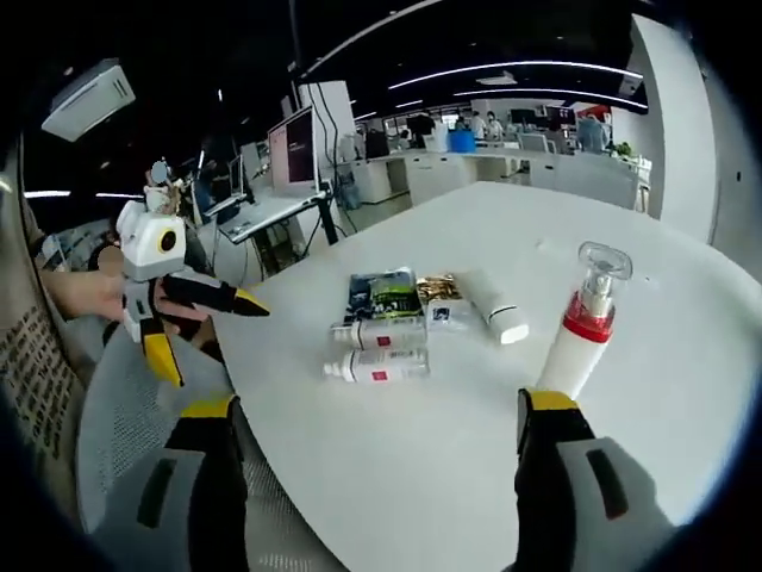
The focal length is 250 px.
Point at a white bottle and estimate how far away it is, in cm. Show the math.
Pixel: (372, 366)
Edges: (376, 349), (377, 383)
Apparent size = √((377 - 376)² + (383 - 349)²) = 34 px
Real size ≈ 3.7 cm
Distance = focal length × real size / apparent size = 250 × 3.7 / 34 = 27.2 cm
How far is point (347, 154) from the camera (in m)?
3.651
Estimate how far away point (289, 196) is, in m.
0.682
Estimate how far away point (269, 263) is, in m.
1.780
